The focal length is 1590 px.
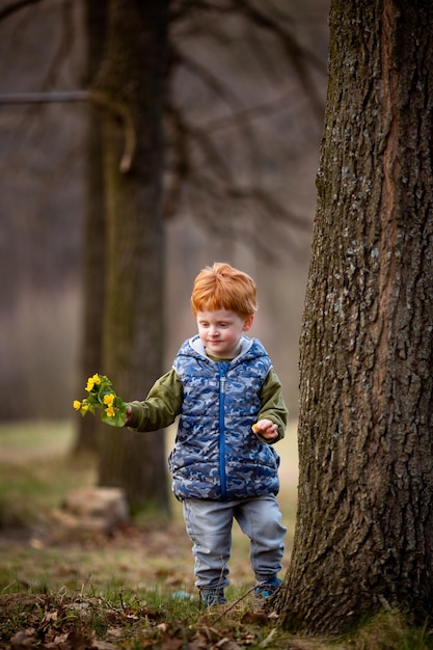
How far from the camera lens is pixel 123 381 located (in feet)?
55.4

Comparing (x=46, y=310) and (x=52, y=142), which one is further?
(x=46, y=310)

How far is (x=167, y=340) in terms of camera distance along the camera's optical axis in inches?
1834

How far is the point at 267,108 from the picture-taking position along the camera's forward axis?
81.4 feet

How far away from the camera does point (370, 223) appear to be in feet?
22.1

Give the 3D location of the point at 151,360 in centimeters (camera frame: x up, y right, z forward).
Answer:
(-39, -70, 1708)

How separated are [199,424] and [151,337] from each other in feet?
31.1

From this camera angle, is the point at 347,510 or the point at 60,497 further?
the point at 60,497

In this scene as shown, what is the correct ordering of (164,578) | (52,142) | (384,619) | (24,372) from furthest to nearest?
(24,372) → (52,142) → (164,578) → (384,619)

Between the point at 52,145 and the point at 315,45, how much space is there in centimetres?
1229

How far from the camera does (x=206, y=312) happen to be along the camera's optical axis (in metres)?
7.68

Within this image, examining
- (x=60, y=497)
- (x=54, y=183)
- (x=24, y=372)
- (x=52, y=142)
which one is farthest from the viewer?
(x=24, y=372)

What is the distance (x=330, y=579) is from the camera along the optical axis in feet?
22.0

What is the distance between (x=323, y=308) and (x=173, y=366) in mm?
1235

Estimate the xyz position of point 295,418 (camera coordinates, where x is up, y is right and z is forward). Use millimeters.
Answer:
(-2442, 2051, 41219)

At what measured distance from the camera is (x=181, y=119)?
2150 centimetres

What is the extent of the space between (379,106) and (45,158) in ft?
101

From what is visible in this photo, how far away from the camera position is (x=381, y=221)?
264 inches

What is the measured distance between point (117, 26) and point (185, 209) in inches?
888

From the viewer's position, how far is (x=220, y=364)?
780cm

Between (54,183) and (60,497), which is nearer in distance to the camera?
(60,497)

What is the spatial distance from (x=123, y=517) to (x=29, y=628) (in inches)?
359

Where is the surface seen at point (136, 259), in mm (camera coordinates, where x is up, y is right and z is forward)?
(703, -853, 16922)
